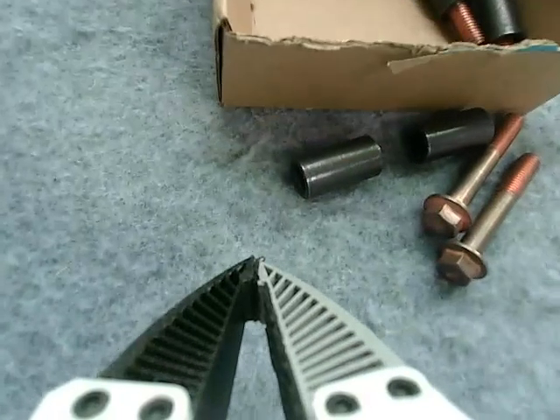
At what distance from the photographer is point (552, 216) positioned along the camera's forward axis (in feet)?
0.590

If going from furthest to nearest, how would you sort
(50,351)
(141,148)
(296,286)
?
1. (141,148)
2. (50,351)
3. (296,286)

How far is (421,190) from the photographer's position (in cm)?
17.5

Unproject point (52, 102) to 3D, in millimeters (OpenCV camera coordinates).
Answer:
(-94, -45, 163)

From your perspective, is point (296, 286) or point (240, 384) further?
point (240, 384)

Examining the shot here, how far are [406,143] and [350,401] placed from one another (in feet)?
0.436

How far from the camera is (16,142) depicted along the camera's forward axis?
157 mm

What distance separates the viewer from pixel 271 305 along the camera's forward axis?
109 millimetres

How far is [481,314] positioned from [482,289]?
0.034 ft

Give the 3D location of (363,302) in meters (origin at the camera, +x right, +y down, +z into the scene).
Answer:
(0.034, 0.036, 0.158)

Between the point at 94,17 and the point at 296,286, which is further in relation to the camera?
the point at 94,17

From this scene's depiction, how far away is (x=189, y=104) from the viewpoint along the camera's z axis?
17.1 cm

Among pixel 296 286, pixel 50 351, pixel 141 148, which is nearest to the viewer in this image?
pixel 296 286

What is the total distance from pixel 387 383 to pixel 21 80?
0.584 ft

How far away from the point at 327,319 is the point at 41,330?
0.106 metres

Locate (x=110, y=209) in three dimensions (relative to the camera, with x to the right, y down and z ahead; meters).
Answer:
(-0.066, -0.001, 0.155)

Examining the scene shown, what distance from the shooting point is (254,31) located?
182 mm

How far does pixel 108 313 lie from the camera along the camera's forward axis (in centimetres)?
14.5

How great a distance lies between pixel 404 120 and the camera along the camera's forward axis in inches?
7.21

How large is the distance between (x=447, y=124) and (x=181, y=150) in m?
0.113

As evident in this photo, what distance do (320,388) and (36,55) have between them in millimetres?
176

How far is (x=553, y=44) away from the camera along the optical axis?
0.453 feet

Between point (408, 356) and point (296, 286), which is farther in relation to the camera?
point (408, 356)
